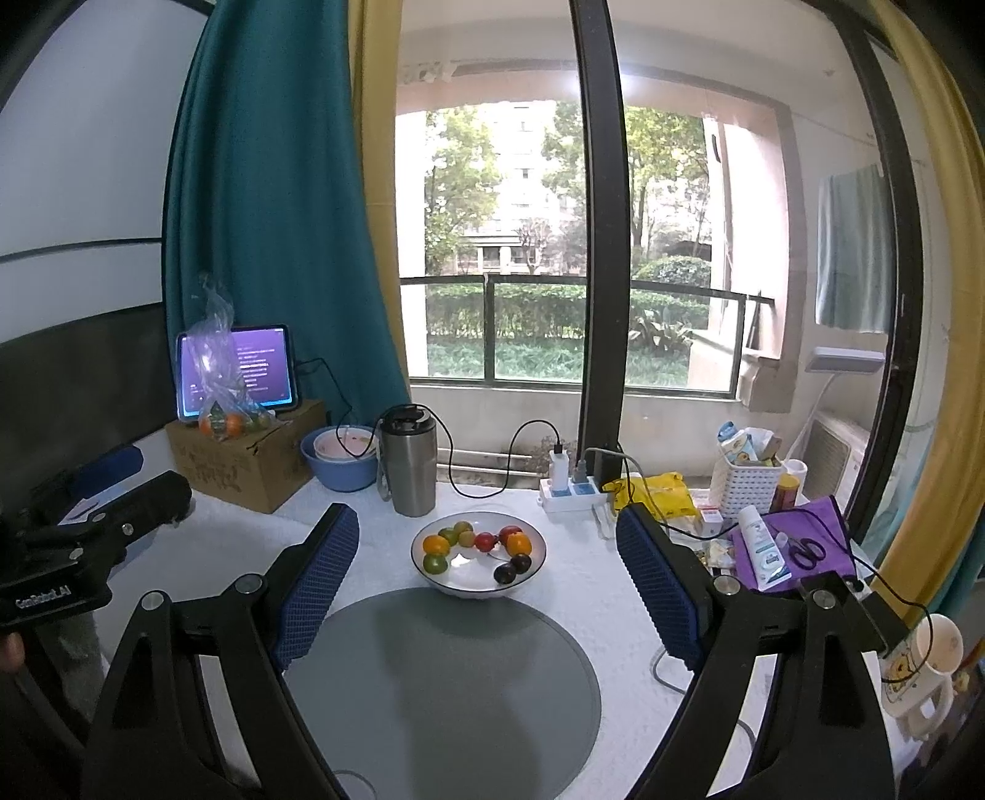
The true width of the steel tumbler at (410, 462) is 0.095 meters.
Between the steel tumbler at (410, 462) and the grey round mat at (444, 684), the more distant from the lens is the steel tumbler.
